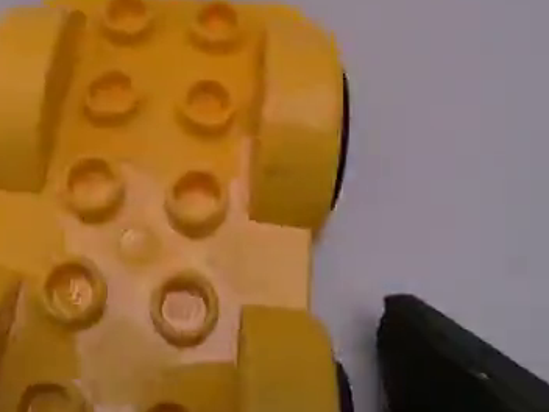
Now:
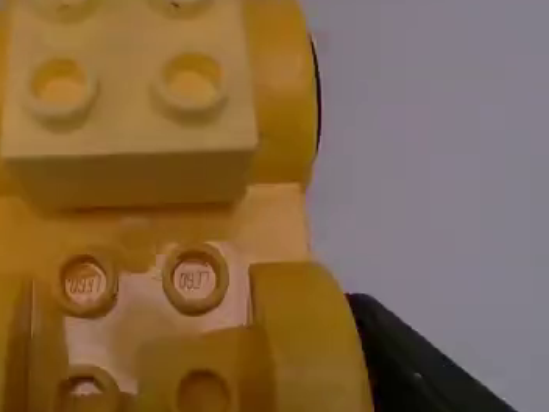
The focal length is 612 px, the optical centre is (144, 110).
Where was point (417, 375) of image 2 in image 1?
on the gripper
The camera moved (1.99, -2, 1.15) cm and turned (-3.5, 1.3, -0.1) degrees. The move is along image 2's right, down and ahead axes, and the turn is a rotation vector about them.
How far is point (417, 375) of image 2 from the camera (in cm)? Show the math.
Same point in image 1: it moves with the camera, so can't triangulate
Estimated depth ~ 6.7 cm
